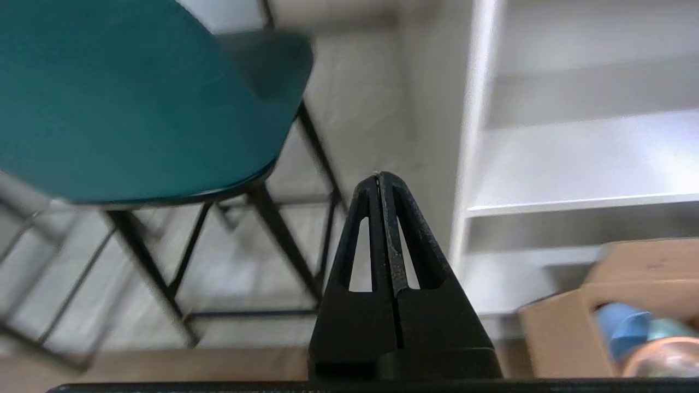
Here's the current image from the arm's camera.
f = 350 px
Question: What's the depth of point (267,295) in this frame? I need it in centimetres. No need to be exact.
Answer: The camera is 97cm from point (267,295).

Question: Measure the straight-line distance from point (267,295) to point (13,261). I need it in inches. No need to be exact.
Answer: Estimated: 38in.

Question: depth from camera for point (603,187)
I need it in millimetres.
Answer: The depth is 473mm.

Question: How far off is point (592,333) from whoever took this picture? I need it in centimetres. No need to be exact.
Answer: Looks like 57cm.

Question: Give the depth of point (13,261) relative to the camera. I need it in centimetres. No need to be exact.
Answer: 121cm from the camera.

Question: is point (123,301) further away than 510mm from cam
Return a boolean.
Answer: True

